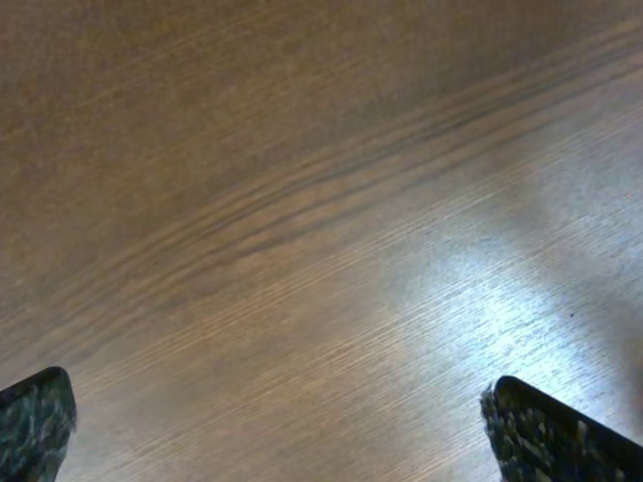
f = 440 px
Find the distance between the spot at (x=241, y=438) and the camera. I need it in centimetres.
23.9cm

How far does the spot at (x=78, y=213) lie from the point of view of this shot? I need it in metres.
0.198m

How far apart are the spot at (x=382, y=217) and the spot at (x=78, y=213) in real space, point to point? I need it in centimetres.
15.3cm

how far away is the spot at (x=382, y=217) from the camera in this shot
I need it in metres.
0.237m

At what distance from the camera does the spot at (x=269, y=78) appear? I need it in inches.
8.3in

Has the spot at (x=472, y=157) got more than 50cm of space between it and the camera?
no

